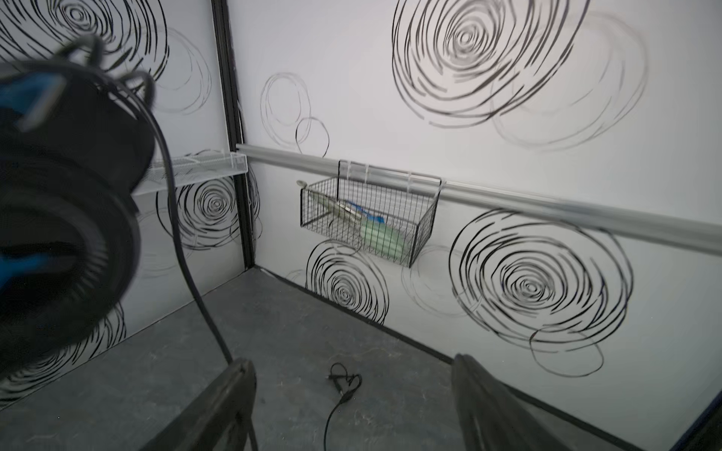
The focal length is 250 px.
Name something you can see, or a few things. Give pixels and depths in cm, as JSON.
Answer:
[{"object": "small plug", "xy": [347, 396], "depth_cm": 54.9}]

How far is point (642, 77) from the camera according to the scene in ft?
1.217

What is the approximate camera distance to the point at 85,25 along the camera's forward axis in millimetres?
520

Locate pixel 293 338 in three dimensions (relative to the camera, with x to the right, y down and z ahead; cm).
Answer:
(-15.9, 28.9, 68.1)

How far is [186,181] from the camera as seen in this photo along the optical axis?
2.150 ft

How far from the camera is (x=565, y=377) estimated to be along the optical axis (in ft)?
1.807

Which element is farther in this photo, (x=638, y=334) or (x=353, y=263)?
(x=353, y=263)

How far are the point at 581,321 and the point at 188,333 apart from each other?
91.9cm

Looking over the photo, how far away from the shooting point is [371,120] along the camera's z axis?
60.7cm

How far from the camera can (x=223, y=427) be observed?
73mm

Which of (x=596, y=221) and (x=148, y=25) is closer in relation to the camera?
(x=596, y=221)

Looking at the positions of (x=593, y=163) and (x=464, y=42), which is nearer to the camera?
(x=593, y=163)

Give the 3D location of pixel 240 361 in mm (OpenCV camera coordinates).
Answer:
(-39, 45, 88)

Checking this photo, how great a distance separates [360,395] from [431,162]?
0.508 m

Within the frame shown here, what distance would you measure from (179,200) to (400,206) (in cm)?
65.2

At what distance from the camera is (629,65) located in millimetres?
374

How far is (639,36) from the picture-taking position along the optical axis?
36.1cm

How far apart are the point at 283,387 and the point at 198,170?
579 mm
